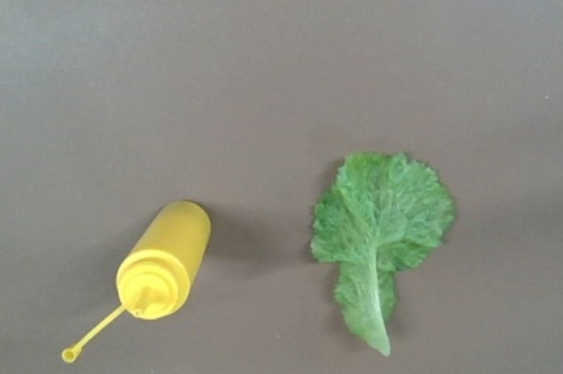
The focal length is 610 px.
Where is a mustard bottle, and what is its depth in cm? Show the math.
Position in the image: (164, 259)
Edge pixels: (116, 272), (175, 311)
Span in pixels = √((175 − 116)² + (311 − 272)²) = 71 px
Actual span ≈ 4.4 cm
Distance = focal length × actual span / span in pixels = 610 × 4.4 / 71 = 37.8 cm
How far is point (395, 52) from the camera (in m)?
0.50
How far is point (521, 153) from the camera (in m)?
0.52
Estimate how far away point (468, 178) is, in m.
0.52
